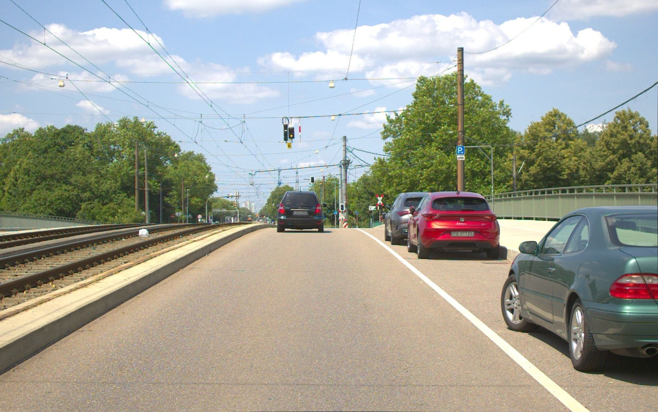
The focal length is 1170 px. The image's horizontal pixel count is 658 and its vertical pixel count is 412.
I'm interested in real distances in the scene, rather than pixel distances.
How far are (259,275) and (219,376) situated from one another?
1059 cm

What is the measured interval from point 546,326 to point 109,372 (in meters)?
4.47

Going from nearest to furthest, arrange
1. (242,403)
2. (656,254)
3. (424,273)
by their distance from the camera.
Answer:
(242,403) → (656,254) → (424,273)

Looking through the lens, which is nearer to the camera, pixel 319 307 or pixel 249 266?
pixel 319 307

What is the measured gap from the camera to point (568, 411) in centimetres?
811

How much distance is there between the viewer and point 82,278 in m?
17.3

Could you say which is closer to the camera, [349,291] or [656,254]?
[656,254]

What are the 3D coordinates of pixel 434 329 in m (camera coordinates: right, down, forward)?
(1.17, 1.37, 12.71)

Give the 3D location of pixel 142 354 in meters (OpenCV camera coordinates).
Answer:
(-1.68, 1.38, 10.69)

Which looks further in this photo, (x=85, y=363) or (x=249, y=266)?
(x=249, y=266)

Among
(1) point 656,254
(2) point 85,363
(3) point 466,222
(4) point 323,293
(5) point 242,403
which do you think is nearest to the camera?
(5) point 242,403

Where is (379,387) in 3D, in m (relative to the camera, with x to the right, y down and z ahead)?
(0.41, 1.42, 9.07)

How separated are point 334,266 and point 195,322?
9.73m

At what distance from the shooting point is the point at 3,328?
1071cm

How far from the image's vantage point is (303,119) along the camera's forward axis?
252 ft

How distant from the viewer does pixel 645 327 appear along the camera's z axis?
28.8 ft

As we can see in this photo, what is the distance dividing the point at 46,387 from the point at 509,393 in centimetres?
350

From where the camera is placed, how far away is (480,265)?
23168 mm

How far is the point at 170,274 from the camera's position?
18820 millimetres

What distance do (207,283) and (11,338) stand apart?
27.4 ft

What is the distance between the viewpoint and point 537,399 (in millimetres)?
8714

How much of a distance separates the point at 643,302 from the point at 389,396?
79.9 inches

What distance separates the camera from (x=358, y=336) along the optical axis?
39.4 ft
